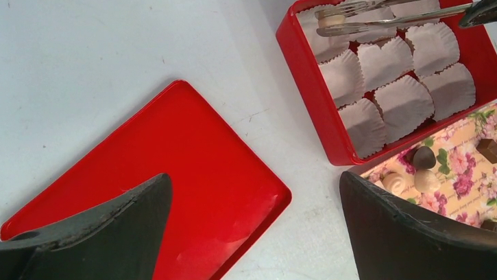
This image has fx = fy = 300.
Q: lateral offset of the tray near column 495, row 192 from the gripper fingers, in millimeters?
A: Right: 348 millimeters.
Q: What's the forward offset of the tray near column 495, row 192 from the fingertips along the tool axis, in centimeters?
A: 13.1 centimeters.
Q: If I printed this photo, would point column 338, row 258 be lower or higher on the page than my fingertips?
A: Lower.
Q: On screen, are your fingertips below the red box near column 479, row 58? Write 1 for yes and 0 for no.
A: 1.
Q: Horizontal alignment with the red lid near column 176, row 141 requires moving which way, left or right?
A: Left.
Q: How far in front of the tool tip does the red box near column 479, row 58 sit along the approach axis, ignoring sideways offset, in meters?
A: 0.260 meters.
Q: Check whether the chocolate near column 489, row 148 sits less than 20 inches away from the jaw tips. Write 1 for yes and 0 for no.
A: 1
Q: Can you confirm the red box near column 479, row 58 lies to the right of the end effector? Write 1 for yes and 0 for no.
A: 1
